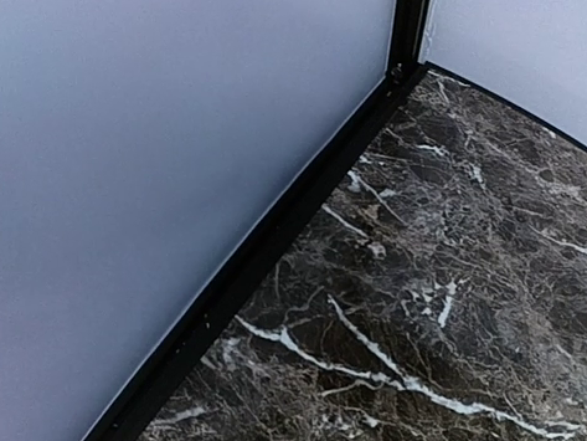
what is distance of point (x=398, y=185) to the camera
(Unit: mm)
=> 372 mm
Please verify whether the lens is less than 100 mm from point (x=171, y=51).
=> nope
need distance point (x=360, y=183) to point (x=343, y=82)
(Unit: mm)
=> 101 mm
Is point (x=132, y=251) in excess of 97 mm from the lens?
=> yep
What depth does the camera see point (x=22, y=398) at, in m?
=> 0.193 m
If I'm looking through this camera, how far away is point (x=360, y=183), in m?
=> 0.373 m
